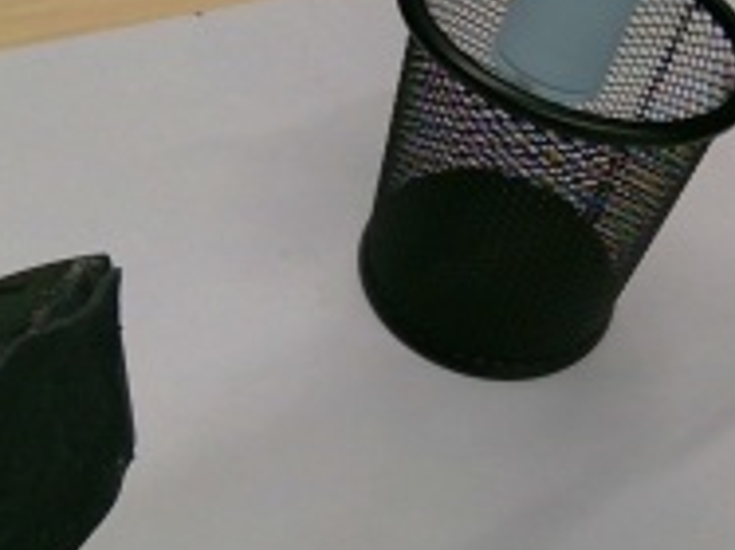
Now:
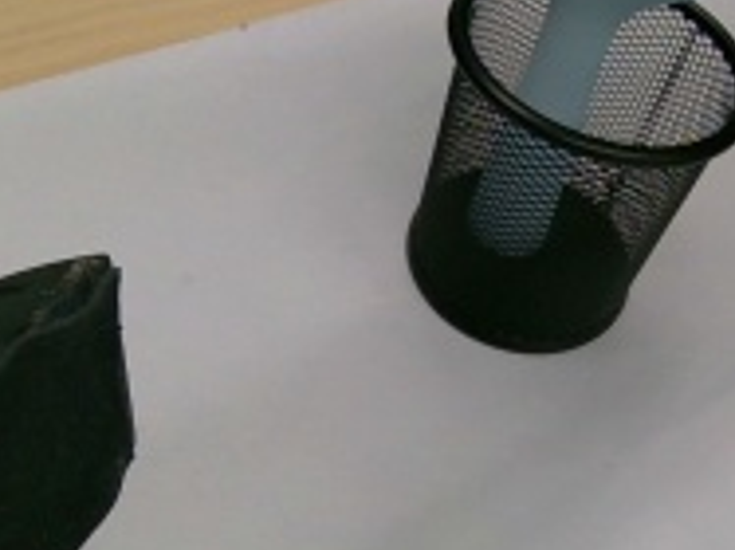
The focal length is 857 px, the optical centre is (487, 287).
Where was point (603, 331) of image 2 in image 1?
[584, 354]
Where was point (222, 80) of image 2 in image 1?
[171, 68]
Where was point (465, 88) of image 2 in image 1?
[423, 56]
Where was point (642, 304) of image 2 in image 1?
[628, 327]
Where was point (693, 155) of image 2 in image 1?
[696, 131]
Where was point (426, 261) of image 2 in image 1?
[381, 274]
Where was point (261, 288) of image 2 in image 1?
[191, 295]
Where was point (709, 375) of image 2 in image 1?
[711, 410]
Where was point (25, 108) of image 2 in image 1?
out of view
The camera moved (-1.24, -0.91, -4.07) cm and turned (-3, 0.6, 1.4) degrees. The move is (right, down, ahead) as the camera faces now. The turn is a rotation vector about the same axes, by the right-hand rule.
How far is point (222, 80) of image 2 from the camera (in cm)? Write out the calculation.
Same point in image 1: (171, 68)
Lens distortion: small
Corrected for the turn = (171, 68) rotated by (3, -0.6, -1.4) degrees = (150, 27)
Parallax in x = 150 − 222 = -72 px
Pixels from centre = 150 − 487 = -337 px
Depth = (focal length × move right − pixels from centre × move ahead) ÷ parallax = (857 × (-1.24) − (-337) × (-4.07)) ÷ (-72) = (-1062.68 − 1371.59) ÷ (-72) = -2434.27 ÷ (-72) = 33.8 cm
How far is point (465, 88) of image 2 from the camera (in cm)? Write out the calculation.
Same point in image 1: (423, 56)
Lens distortion: small
Corrected for the turn = (423, 56) rotated by (3, -0.6, -1.4) degrees = (407, 9)
Parallax in y = 9 − 88 = -79 px
Pixels from centre = 9 − 287 = -278 px
Depth = (focal length × move down − pixels from centre × move ahead) ÷ parallax = (857 × (-0.91) − (-278) × (-4.07)) ÷ (-79) = (-779.87 − 1131.46) ÷ (-79) = -1911.33 ÷ (-79) = 24.2 cm
